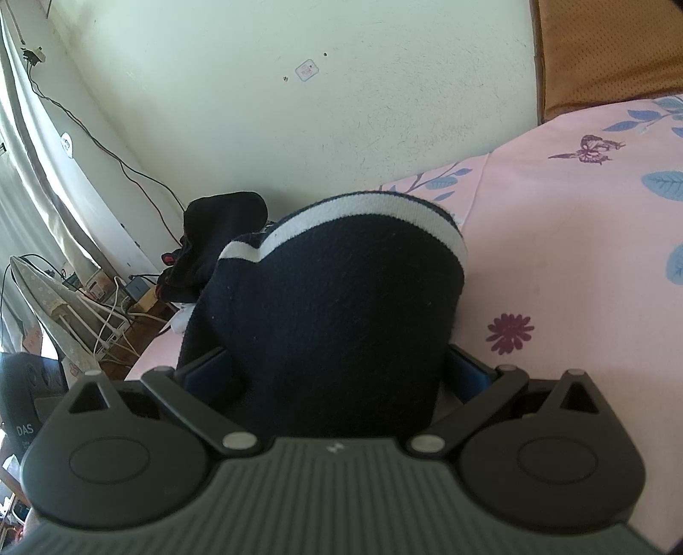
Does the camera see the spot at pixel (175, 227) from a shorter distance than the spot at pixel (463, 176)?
No.
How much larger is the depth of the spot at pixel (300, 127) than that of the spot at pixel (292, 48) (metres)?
~0.092m.
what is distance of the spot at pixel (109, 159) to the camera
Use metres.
~0.682m.
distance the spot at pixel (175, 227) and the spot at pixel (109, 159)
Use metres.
~0.303m.
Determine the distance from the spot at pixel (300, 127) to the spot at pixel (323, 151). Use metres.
~0.049m.
